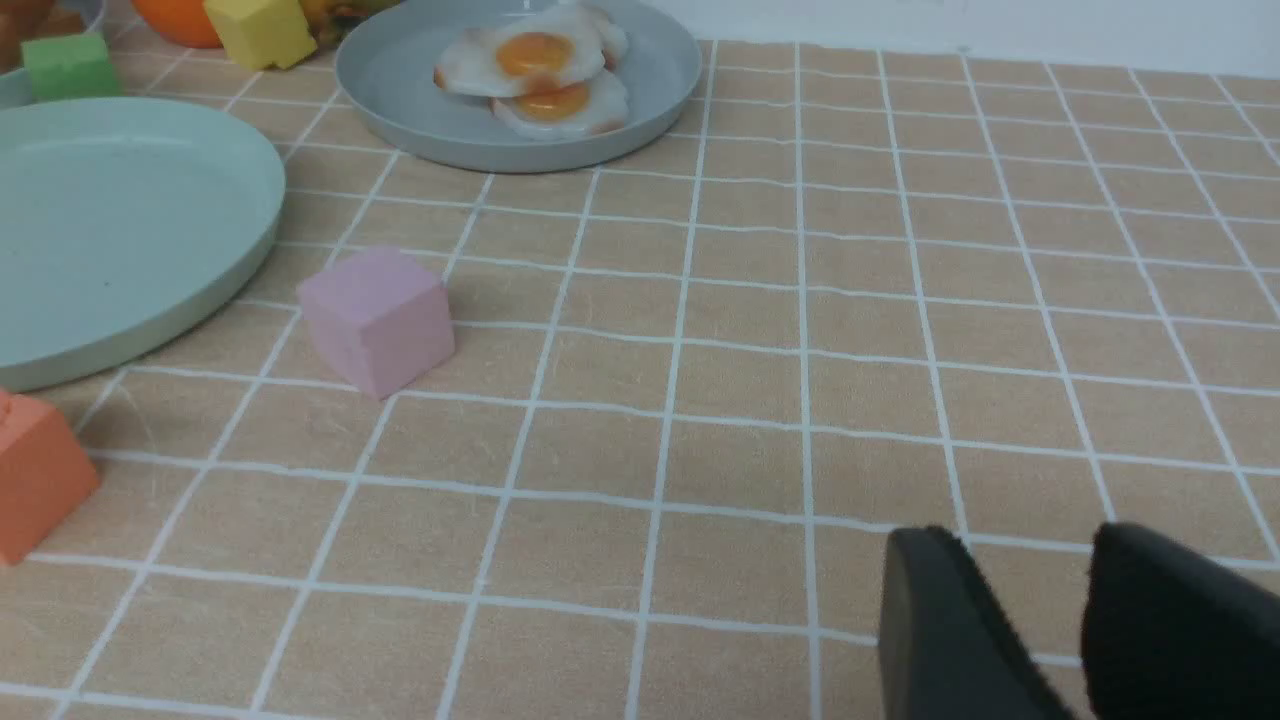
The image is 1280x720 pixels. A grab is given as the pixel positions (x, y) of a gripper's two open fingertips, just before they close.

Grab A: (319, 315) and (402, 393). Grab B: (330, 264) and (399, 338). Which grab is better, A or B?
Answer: A

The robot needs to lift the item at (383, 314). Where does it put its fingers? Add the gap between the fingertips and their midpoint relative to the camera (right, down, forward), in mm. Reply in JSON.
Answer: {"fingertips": [[256, 388], [494, 297]], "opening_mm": 89, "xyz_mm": [-99, -13, 325]}

